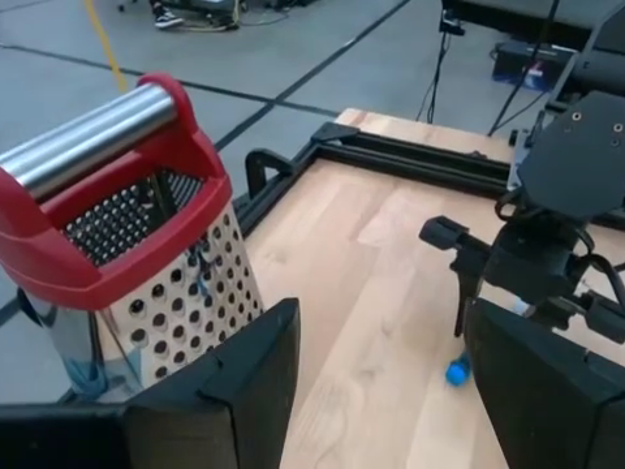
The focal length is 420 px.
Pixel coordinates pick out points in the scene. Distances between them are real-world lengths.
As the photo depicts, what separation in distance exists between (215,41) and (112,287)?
3933 millimetres

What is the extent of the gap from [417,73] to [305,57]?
0.906 metres

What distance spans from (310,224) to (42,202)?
0.369m

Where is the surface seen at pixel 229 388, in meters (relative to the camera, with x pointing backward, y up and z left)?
(-0.063, -0.023, 0.012)

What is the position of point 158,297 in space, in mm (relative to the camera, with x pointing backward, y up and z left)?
(-225, -33, 80)

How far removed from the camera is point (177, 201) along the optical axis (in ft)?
0.984

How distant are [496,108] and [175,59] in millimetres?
2438

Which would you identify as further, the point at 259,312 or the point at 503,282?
the point at 259,312

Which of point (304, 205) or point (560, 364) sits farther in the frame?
point (304, 205)

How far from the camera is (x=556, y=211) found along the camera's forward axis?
250 mm

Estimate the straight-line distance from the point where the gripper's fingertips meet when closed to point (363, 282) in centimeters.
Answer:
35.6

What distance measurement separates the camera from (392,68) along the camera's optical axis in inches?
124.89

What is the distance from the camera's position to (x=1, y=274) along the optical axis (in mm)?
1682

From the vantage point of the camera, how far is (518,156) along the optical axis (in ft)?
1.986

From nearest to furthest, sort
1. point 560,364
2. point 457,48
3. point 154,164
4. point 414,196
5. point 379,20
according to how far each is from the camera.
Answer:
point 560,364 < point 154,164 < point 414,196 < point 457,48 < point 379,20

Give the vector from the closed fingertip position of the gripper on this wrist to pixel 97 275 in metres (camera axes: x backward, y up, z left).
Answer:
(-0.087, 0.002, 0.114)

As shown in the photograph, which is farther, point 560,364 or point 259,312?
point 259,312

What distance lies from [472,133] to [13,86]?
337.5 cm

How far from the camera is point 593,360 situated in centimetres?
6.8

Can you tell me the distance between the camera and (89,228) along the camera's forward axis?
269 millimetres

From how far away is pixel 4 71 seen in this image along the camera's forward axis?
3242 millimetres

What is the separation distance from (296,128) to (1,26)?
132.11 inches

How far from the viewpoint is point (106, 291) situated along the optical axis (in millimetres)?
199

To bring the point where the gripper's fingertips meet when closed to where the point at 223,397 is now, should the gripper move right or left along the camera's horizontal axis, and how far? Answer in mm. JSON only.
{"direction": "left", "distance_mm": 30}

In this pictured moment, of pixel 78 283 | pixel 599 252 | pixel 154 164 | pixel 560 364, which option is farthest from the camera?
pixel 599 252

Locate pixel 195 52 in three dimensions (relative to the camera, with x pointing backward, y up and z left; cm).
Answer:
(-347.2, 146.3, 93.2)

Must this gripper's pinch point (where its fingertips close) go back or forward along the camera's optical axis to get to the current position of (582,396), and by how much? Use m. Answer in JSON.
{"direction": "back", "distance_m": 0.050}
